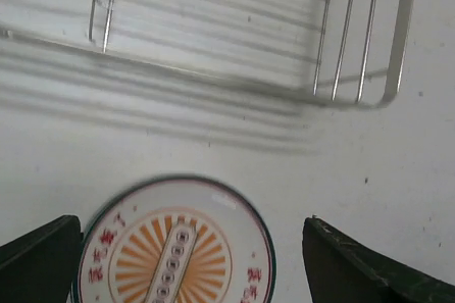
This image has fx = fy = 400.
- how far away is the rimmed plate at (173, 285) from the camera in this shot
Measure in cm.
= 36.3
- Lateral offset direction of the rimmed plate relative to the TCP: left or right?
= left
- Is the rack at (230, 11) to the gripper's left or to its right?
= right
